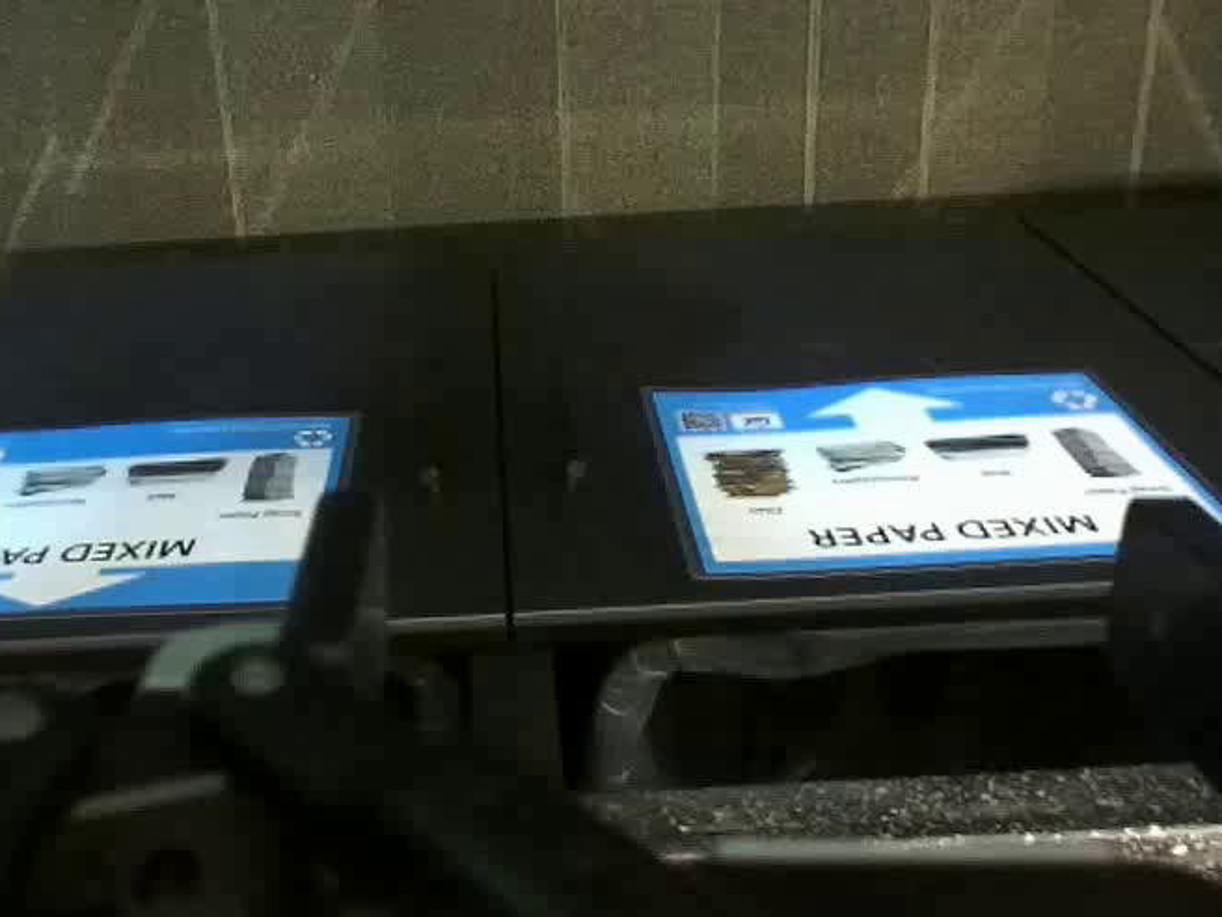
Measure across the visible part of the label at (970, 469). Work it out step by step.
Actual size ≈ 27.3 cm
Opposite edges: (675, 484), (1174, 460)
Apparent size = √((1174 − 675)² + (484 − 460)²) = 500 px
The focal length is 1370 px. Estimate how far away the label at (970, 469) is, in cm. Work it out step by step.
Depth = focal length × actual size ÷ apparent size = 1370 × 27.3 ÷ 500 = 74.8 cm
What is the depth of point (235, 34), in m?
1.198
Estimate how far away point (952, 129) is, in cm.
122.7
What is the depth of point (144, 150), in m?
1.243
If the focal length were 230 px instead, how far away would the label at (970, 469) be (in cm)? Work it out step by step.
Depth = focal length × actual size ÷ apparent size = 230 × 27.3 ÷ 500 = 12.6 cm
